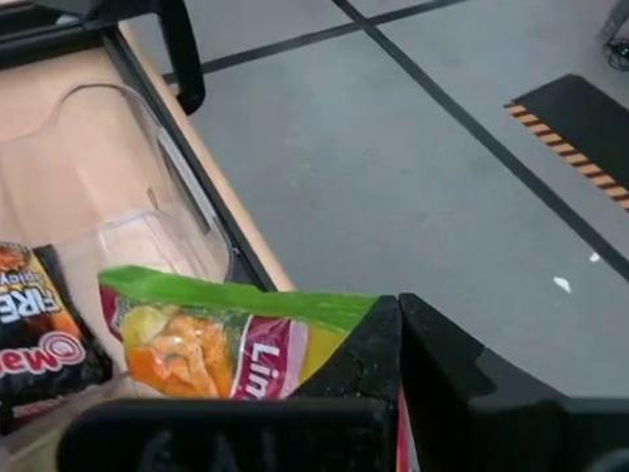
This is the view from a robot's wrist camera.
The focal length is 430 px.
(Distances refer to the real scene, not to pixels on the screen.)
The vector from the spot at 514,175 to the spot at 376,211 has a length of 1.8 feet.
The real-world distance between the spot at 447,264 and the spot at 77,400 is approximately 3.8 feet.
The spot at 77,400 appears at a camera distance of 0.8 feet.
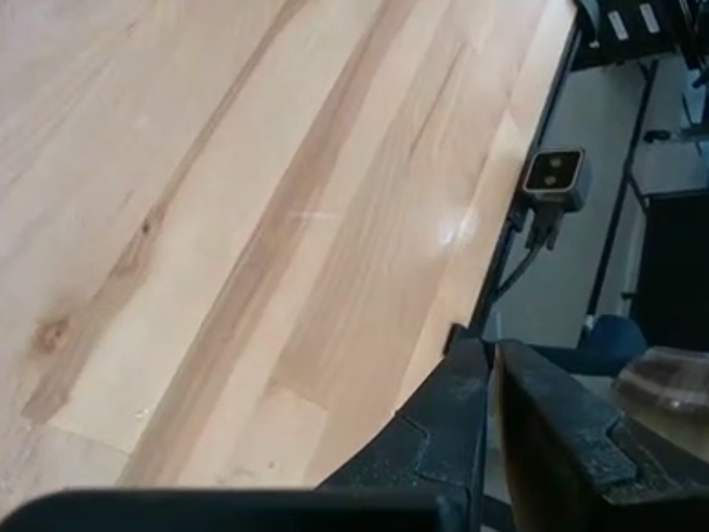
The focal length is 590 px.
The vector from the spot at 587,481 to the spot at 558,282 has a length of 7.2 feet.
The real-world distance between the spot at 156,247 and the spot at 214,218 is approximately 0.1 feet.
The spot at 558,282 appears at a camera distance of 6.9 feet.
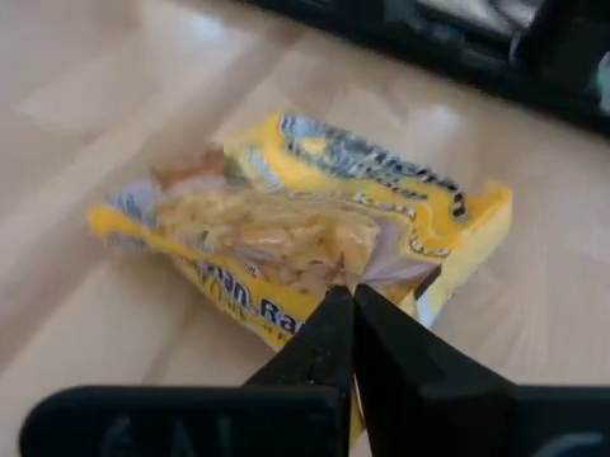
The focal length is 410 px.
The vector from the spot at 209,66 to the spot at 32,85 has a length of 0.3 feet.
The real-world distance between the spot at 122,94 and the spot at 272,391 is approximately 0.8 feet.
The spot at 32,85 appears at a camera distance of 0.7 feet.
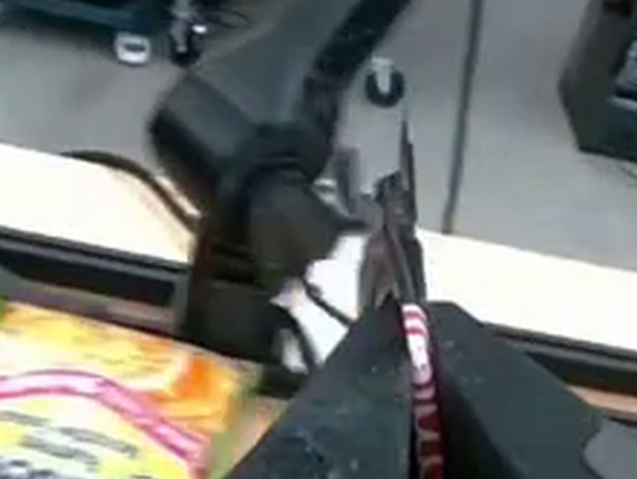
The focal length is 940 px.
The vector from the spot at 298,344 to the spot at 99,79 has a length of 6.9 feet.
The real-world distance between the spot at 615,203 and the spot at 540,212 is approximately 0.8 feet.
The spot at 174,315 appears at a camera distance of 1.7 feet.
